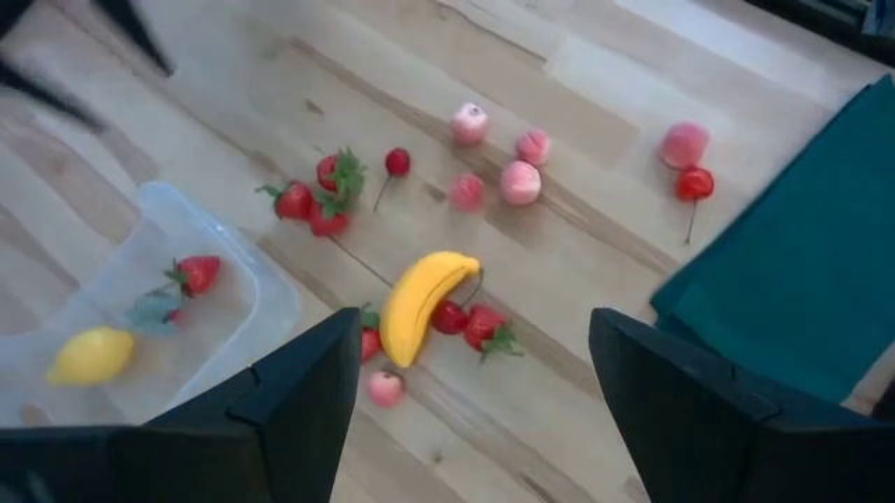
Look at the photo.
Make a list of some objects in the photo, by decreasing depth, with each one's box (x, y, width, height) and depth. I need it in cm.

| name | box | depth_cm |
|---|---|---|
| clear plastic container | [0, 183, 301, 243] | 38.2 |
| red strawberry | [165, 256, 56, 42] | 37.8 |
| red strawberry | [256, 182, 57, 39] | 36.9 |
| red strawberry | [316, 155, 21, 36] | 36.9 |
| red cherry | [373, 148, 38, 63] | 36.7 |
| red strawberry | [309, 201, 41, 35] | 36.4 |
| pink peach | [450, 102, 38, 43] | 36.0 |
| yellow lemon | [46, 327, 90, 59] | 35.8 |
| pink peach | [448, 173, 36, 39] | 35.3 |
| pink peach | [516, 130, 35, 38] | 35.0 |
| pink peach | [501, 161, 40, 44] | 33.9 |
| red strawberry | [431, 300, 37, 35] | 33.4 |
| pink peach | [366, 372, 40, 36] | 33.1 |
| pink peach | [660, 122, 49, 47] | 32.9 |
| yellow banana | [380, 252, 101, 115] | 32.8 |
| red cherry | [675, 166, 40, 79] | 32.8 |
| red strawberry | [464, 305, 59, 57] | 32.1 |
| teal cloth | [652, 77, 243, 325] | 31.0 |

